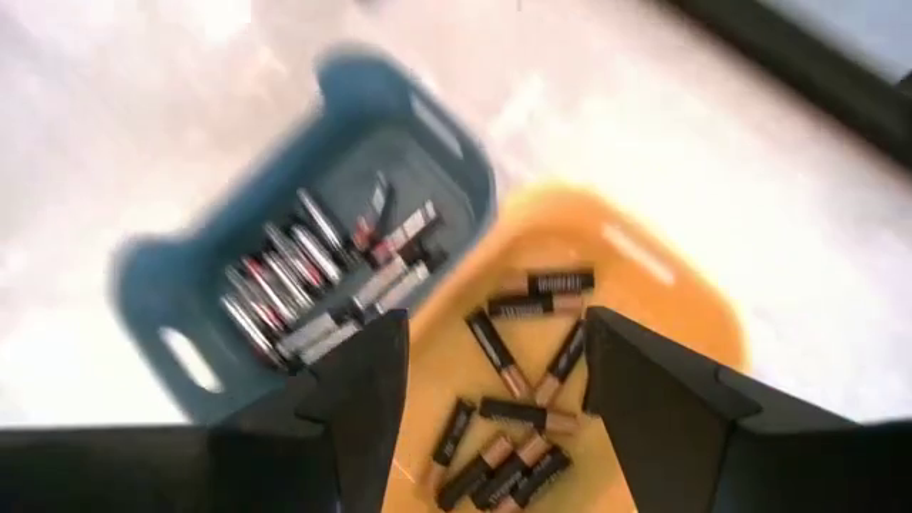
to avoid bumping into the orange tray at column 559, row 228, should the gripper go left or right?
Left.
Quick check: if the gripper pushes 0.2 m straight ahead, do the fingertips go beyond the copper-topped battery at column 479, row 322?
Yep.
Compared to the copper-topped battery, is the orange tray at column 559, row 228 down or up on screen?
Up.
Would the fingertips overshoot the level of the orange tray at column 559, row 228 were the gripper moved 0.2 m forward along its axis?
Yep.
